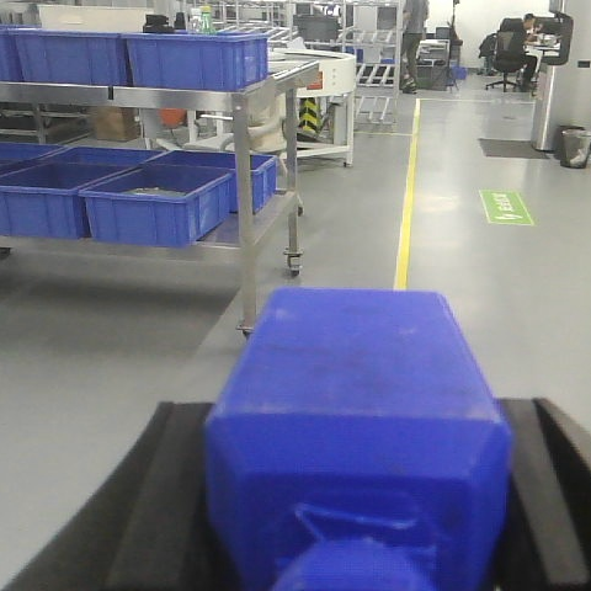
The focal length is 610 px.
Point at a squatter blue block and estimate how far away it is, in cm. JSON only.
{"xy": [360, 437], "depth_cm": 7.7}
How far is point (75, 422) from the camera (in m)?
1.747
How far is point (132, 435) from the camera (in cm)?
170.1
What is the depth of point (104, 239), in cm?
198.1
